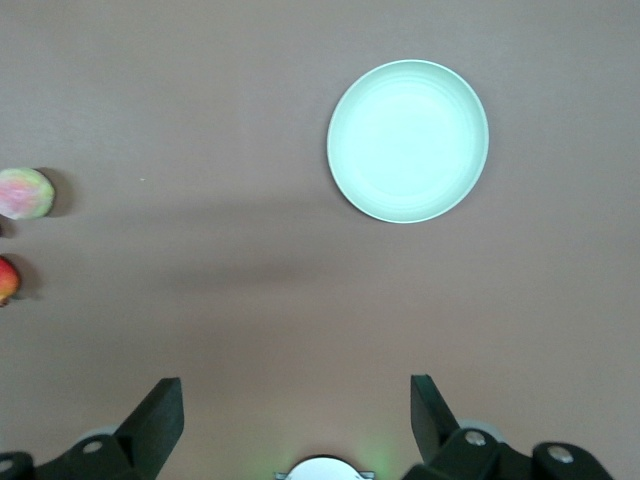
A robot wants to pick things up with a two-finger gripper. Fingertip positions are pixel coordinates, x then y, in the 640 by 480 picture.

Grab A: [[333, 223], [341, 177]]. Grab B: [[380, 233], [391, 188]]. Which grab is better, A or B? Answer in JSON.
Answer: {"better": "B", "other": "finger_hits_object"}

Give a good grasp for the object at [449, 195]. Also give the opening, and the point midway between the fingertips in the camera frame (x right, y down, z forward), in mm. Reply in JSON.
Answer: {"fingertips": [[400, 227], [402, 197]], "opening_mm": 46, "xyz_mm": [120, -44, 588]}

